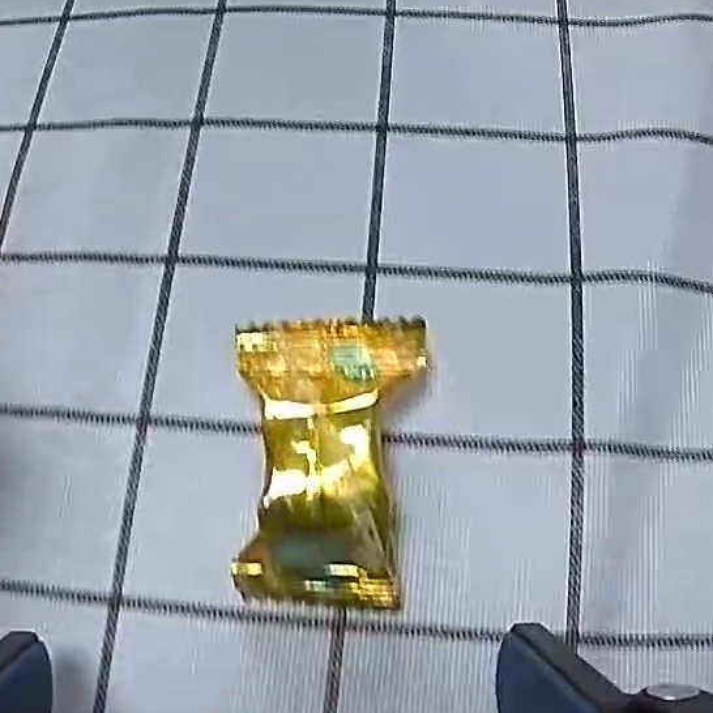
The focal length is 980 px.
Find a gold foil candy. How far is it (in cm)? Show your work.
Position in the image: (324, 465)
Opposite edges: (328, 606), (332, 318)
Size in the image = sqrt((332 - 328)^2 + (606 - 318)^2) = 288 px
True size: about 5.2 cm
Depth = focal length * true size / size in the image = 980 * 5.2 / 288 = 17.7 cm
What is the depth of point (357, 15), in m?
0.218
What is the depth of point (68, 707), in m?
0.170
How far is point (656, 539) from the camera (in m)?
0.168
